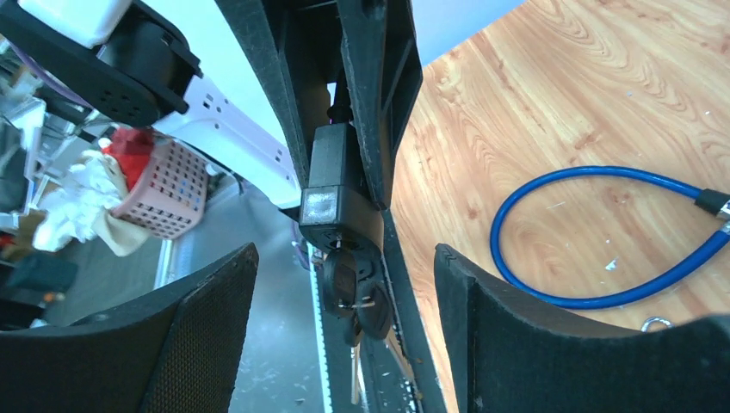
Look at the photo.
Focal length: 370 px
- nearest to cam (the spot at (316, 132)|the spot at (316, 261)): spot at (316, 132)
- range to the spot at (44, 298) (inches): 135.7
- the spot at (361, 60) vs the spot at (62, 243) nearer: spot at (361, 60)
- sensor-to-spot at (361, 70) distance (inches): 5.6
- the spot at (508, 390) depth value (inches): 3.0
